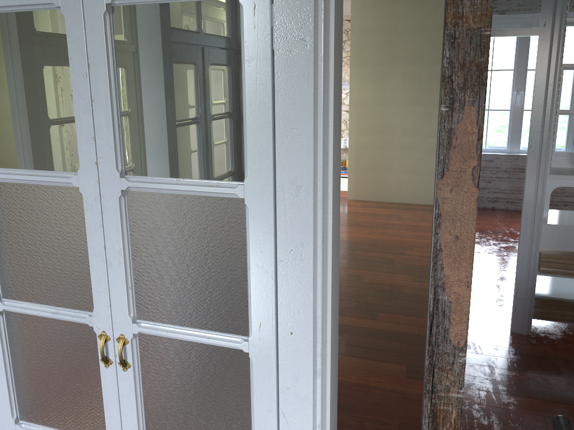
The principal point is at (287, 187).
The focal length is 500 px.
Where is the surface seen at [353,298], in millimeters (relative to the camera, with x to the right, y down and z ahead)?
(577, 964, 4309)

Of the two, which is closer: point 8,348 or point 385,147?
point 8,348

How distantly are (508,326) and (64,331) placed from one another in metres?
3.34

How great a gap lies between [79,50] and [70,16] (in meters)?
0.09

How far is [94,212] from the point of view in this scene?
1.40 metres

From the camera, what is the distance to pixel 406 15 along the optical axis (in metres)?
6.99

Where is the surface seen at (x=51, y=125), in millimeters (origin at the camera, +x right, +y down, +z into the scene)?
(-666, -176, 1402)

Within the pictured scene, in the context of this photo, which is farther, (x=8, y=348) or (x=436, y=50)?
(x=436, y=50)

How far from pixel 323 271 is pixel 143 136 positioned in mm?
590

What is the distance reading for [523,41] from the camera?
265 inches

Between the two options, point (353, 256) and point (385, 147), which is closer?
point (353, 256)

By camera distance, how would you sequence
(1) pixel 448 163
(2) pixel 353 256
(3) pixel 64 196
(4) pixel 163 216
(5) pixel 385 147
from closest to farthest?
(1) pixel 448 163 → (4) pixel 163 216 → (3) pixel 64 196 → (2) pixel 353 256 → (5) pixel 385 147

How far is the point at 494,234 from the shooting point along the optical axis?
599 cm

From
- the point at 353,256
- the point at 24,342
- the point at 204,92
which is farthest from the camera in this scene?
the point at 353,256

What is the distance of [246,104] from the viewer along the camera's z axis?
1.19 m

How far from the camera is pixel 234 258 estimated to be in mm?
1311

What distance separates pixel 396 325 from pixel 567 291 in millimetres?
1276

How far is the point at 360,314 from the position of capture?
13.1ft

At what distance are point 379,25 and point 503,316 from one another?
4.63 metres

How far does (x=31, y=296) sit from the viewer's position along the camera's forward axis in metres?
1.56

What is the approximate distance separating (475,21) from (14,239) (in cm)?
143

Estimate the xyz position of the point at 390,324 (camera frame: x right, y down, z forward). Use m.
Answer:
(0.81, 1.06, 3.85)

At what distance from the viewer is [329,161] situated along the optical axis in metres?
1.18
